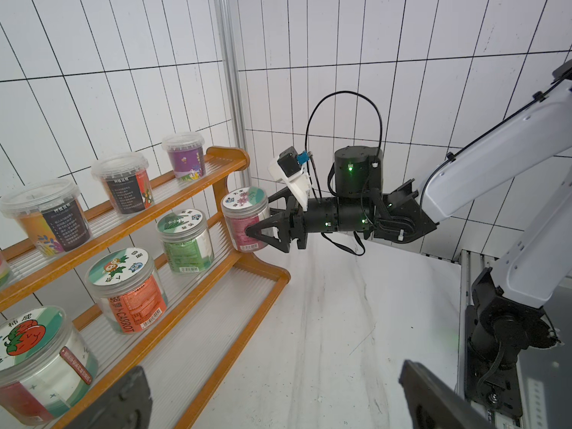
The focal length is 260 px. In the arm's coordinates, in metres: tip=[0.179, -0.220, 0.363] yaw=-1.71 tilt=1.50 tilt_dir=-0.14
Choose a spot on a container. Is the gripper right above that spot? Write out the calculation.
Container: at (32, 363)
Where the gripper would land: below the picture
Offset right in the picture ≈ -0.239 m
Offset up in the picture ≈ 0.095 m
Picture right, in the arm's axes = (cos(yaw), sin(yaw)) = (cos(-1.71), sin(-1.71)) = (-0.139, -0.990)
Picture up, in the arm's axes = (-sin(yaw), cos(yaw)) = (0.990, -0.139)
Move = offset right × picture right + offset up × picture up = -0.239 × (-0.139, -0.990) + 0.095 × (0.990, -0.139) = (0.127, 0.223) m
New position = tip + move = (0.179, -0.220) + (0.127, 0.223) = (0.306, 0.003) m
Distance to move = √(0.127² + 0.223²) = 0.257 m
Lined up (within 0.02 m)? 0.257 ≥ 0.02, so no
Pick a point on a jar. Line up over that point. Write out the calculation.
Jar: at (124, 282)
Where the gripper would land: below the picture
Offset right in the picture ≈ -0.187 m
Offset up in the picture ≈ 0.184 m
Picture right, in the arm's axes = (cos(yaw), sin(yaw)) = (cos(-1.71), sin(-1.71)) = (-0.139, -0.990)
Picture up, in the arm's axes = (-sin(yaw), cos(yaw)) = (0.990, -0.139)
Move = offset right × picture right + offset up × picture up = -0.187 × (-0.139, -0.990) + 0.184 × (0.990, -0.139) = (0.208, 0.160) m
New position = tip + move = (0.179, -0.220) + (0.208, 0.160) = (0.387, -0.060) m
Distance to move = √(0.208² + 0.160²) = 0.262 m
Lined up before moving (within 0.02 m)? 0.262 ≥ 0.02, so no
